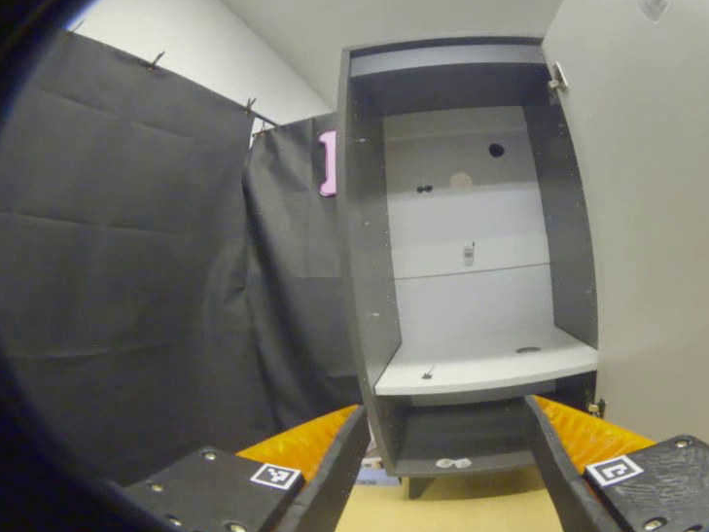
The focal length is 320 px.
the grey cabinet at (369,277) z distance from camera ... 52.0 centimetres
farther-by the point at (222,57) vs the point at (361,146) ... 89.8 centimetres
camera depth of the point at (559,197) ... 49.1 centimetres
larger camera distance the point at (516,419) or the point at (620,301) ... The point at (516,419)
the point at (631,356) or the point at (597,180) in front ... The point at (631,356)
distance between the point at (222,57) and the grey cabinet at (369,277) ... 196.6 centimetres
the point at (559,197) ↔ the point at (631,356) distance ... 37.9 centimetres
